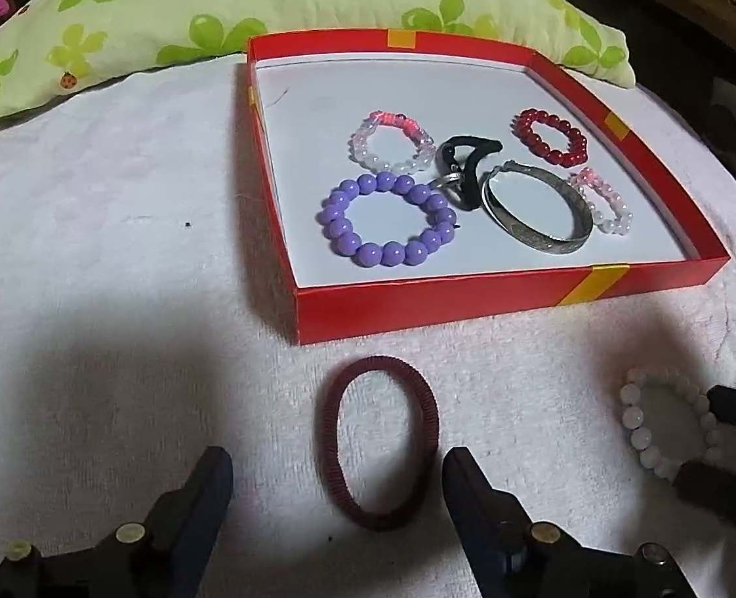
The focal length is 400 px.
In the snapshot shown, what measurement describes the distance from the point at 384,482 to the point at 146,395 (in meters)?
0.088

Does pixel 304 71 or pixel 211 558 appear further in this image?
pixel 304 71

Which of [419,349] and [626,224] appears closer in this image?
[419,349]

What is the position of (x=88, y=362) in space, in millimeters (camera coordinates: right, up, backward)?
(-108, -22, -128)

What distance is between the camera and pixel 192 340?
139 mm

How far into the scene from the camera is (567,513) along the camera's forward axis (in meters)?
0.116

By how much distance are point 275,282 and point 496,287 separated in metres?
0.085

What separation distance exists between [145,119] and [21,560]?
0.276 metres

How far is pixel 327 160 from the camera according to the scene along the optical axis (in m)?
0.201

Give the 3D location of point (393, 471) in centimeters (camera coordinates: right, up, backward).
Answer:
(0.9, -5.5, -12.1)

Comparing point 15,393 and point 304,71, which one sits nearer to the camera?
point 15,393

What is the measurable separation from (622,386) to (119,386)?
0.204m

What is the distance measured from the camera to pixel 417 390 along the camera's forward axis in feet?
0.448

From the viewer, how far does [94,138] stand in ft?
0.722

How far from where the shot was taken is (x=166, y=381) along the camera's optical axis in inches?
5.07

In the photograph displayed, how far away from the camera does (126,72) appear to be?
287 millimetres

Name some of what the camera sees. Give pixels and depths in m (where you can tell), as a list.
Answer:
- pale pink towel (72, 295): 0.144 m
- black band (468, 164)
- maroon hair tie (379, 442)
- purple bead bracelet (386, 221)
- small pale pink bracelet (600, 203)
- red bead bracelet (551, 136)

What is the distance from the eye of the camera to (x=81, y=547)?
0.294ft
